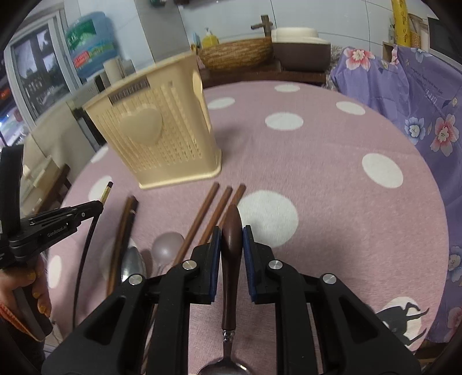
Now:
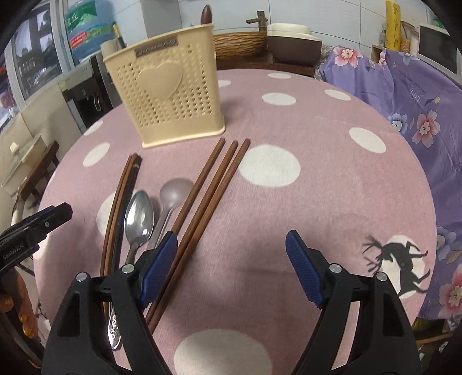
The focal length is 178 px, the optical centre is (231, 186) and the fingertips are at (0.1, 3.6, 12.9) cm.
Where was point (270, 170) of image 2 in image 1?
[263, 226]
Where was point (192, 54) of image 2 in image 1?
[168, 95]
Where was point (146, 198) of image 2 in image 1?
[137, 254]
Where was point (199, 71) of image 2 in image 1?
[179, 113]
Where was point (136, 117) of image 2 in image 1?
[126, 161]
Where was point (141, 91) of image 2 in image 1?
[124, 138]
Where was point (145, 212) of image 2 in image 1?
[137, 270]
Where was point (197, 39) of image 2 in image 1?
[170, 78]
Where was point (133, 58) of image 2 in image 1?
[109, 104]
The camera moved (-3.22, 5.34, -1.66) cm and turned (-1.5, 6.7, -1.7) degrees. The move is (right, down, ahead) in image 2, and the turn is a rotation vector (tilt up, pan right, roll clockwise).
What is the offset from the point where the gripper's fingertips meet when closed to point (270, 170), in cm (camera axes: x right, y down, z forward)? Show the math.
Same point in image 1: (263, 226)
Lens distortion: small
Corrected for the turn = (263, 226) rotated by (1.5, -6.7, 1.7) degrees = (241, 221)
Disparity in y = 221 - 170 = 51 px
Pixels from centre = 221 - 186 = 35 px
Depth = (focal length · move down - pixels from centre · move ahead) / disparity = (178 · 5.34 - 35 · (-1.66)) / 51 = (950.52 - (-58.1)) / 51 = 1008.62 / 51 = 19.8 cm
Right of the camera = (x - centre x) · depth / focal length = (270 - 231) · 19.8 / 178 = 4.3 cm
Down from the camera = (y - centre y) · depth / focal length = (170 - 186) · 19.8 / 178 = -1.8 cm
Offset = (right, down, depth) - fingertips = (4.3, -1.8, 19.8) - (0.1, 3.6, 12.9) = (4.2, -5.4, 6.9) cm
Would the fingertips close on that exact spot? no
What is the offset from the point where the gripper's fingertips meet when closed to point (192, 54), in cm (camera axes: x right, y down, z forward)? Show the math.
Same point in image 1: (168, 95)
Lens distortion: large, but it mostly cancels out here
Corrected for the turn = (168, 95) rotated by (1.5, -6.7, 1.7) degrees = (145, 82)
Disparity in x = 145 - 192 = -47 px
Pixels from centre = 145 - 231 = -86 px
Depth = (focal length · move right - pixels from centre · move ahead) / disparity = (178 · (-3.22) - (-86) · (-1.66)) / (-47) = (-573.16 - 142.76) / (-47) = -715.92 / (-47) = 15.2 cm
Right of the camera ≈ -4.2 cm
Down from the camera ≈ -14.4 cm
Offset = (right, down, depth) - fingertips = (-4.2, -14.4, 15.2) - (0.1, 3.6, 12.9) = (-4.3, -18.0, 2.3) cm
Would the fingertips close on that exact spot? no
